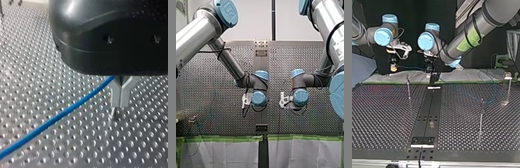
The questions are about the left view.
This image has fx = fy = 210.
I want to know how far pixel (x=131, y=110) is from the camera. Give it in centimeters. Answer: 39.0 cm
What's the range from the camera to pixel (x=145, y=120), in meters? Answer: 0.370 m
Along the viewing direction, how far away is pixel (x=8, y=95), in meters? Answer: 0.388 m
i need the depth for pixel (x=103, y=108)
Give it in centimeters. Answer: 38.3 cm
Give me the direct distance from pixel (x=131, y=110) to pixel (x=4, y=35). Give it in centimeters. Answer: 37.9 cm
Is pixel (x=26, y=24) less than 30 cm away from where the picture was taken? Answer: no
